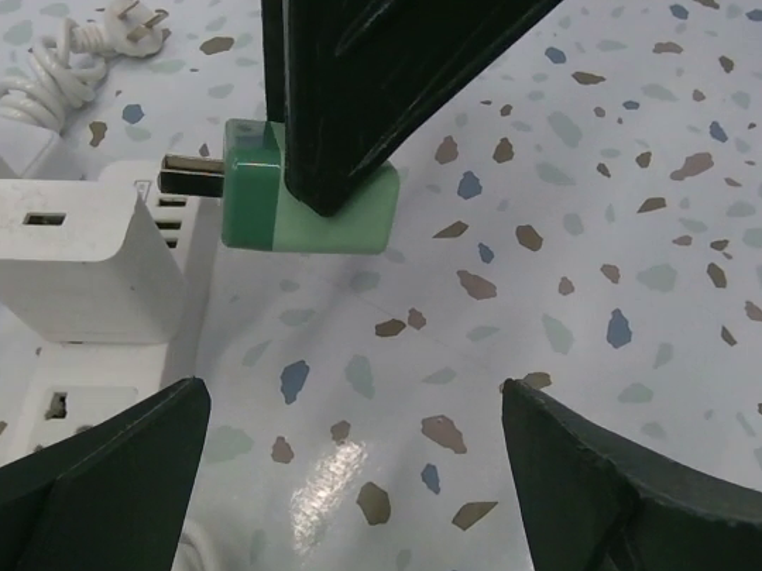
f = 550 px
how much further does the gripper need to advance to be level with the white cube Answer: Around 36 millimeters.
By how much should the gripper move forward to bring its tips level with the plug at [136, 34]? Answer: Around 244 millimeters.
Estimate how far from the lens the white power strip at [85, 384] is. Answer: Around 200 millimeters.
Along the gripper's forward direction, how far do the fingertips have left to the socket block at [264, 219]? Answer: Around 26 millimeters.
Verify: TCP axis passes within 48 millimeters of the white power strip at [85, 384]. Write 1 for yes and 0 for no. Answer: 0
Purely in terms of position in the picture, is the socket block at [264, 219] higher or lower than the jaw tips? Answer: Higher.
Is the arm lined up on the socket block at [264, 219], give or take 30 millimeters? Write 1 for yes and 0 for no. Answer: 0
